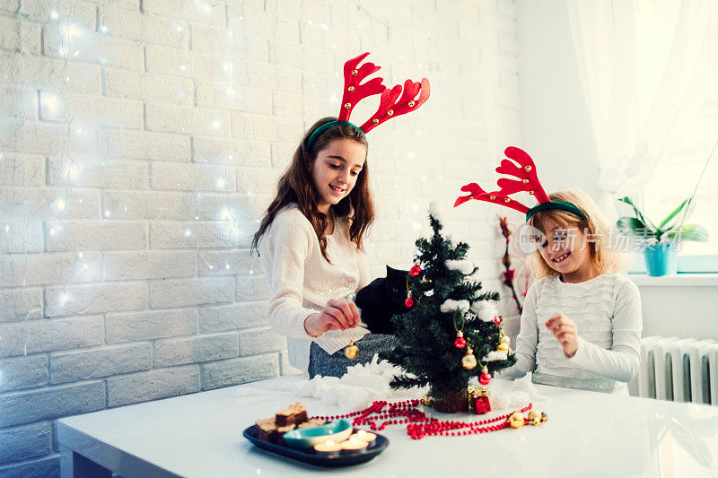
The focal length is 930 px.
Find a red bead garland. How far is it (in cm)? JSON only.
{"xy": [420, 421], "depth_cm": 175.7}
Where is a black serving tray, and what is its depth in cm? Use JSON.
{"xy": [316, 457], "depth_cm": 151.8}
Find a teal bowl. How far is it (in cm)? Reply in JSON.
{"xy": [319, 434], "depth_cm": 158.4}
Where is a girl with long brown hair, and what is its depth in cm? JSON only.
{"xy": [328, 228], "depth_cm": 253.5}
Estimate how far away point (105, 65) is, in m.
2.389
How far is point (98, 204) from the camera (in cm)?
235.7
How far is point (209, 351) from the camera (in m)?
2.573
